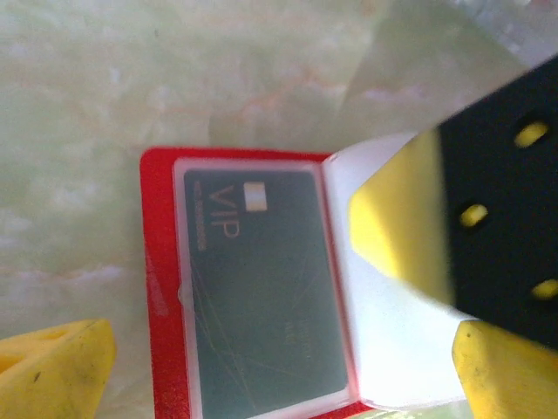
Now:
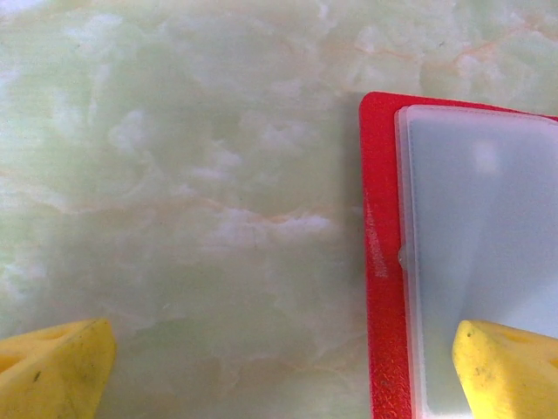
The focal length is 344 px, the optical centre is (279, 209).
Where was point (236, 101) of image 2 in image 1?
[26, 168]
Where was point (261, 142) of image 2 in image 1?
[52, 205]
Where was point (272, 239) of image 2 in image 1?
[65, 294]
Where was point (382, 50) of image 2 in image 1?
[173, 107]
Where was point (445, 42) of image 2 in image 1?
[232, 95]
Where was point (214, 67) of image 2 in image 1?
[0, 137]
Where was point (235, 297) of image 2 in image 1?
hidden
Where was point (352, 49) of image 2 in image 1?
[144, 109]
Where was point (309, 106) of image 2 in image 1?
[102, 165]
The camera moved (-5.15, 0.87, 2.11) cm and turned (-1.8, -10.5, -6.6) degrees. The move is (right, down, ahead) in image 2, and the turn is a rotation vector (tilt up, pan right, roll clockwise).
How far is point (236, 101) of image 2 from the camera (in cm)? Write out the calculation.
Match in image 1: (26, 168)
Lens distortion: small
Corrected for the turn = (26, 168) rotated by (1.8, 10.5, 6.6) degrees = (117, 139)
Parallax in x = 117 - 236 = -119 px
Pixels from centre = 117 - 279 = -162 px
Depth = (focal length * move right - pixels from centre * move ahead) / parallax = (344 * (-5.15) - (-162) * 2.11) / (-119) = (-1771.6 - (-341.82)) / (-119) = -1429.78 / (-119) = 12.0 cm
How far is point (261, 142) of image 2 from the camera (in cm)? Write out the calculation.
Match in image 1: (52, 205)
Lens distortion: small
Corrected for the turn = (52, 205) rotated by (1.8, 10.5, 6.6) degrees = (135, 175)
Parallax in x = 135 - 261 = -126 px
Pixels from centre = 135 - 279 = -144 px
Depth = (focal length * move right - pixels from centre * move ahead) / parallax = (344 * (-5.15) - (-144) * 2.11) / (-126) = (-1771.6 - (-303.84)) / (-126) = -1467.76 / (-126) = 11.6 cm
